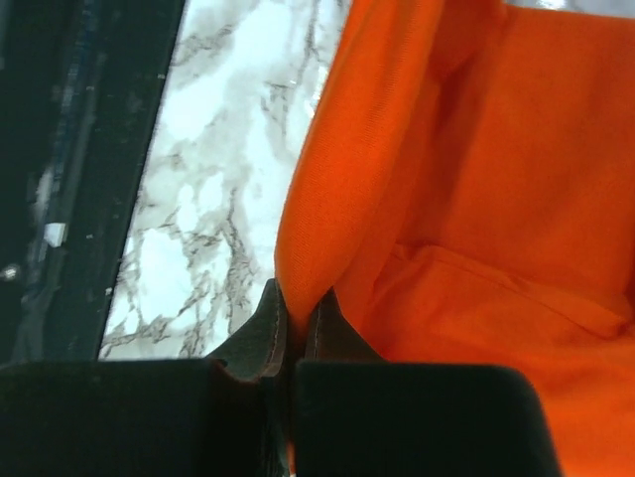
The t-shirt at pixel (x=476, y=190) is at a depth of 0.180 metres.
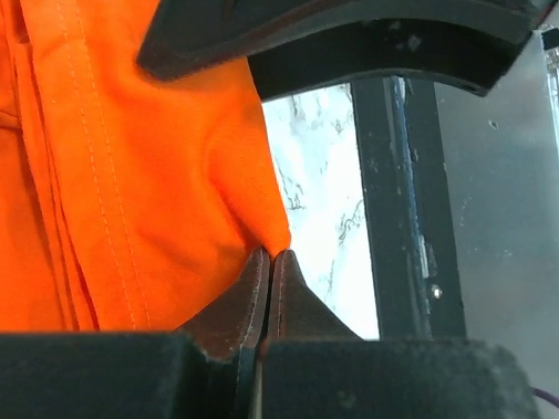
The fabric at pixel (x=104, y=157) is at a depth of 0.149 metres.
